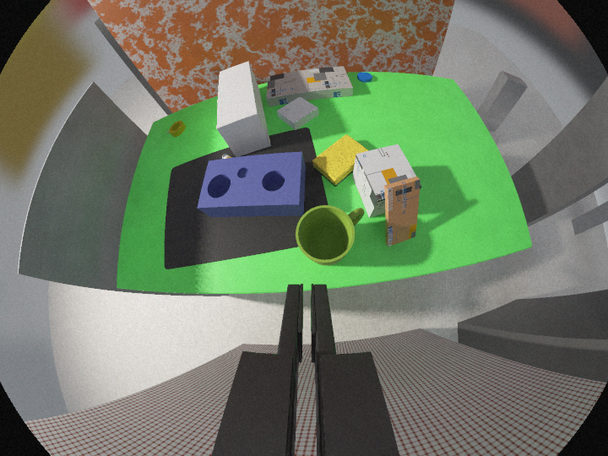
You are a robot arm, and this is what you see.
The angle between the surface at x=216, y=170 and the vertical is 89°.
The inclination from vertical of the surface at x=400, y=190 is 35°.
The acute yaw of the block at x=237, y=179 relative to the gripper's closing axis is 2°.
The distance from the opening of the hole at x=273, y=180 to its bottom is 4 centimeters.
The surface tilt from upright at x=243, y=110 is 90°.
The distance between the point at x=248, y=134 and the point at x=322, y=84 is 24 centimeters.
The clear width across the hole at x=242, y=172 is 2 centimeters.
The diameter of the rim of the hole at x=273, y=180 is 4 centimeters.
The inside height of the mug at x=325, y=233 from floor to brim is 8 centimeters.
